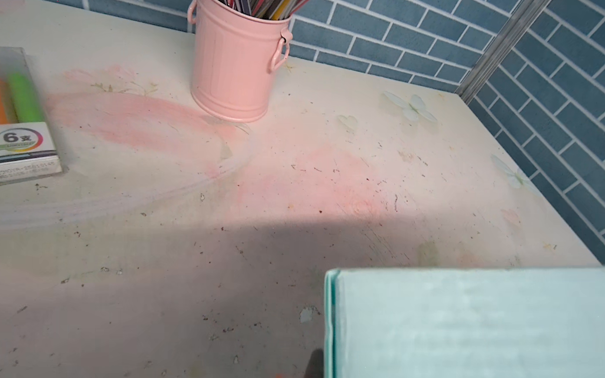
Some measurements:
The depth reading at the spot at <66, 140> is 0.279 m.
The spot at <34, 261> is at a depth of 0.215 m.
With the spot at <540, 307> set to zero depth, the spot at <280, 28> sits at 0.237 m.
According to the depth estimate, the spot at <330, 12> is 0.515 m from the camera.
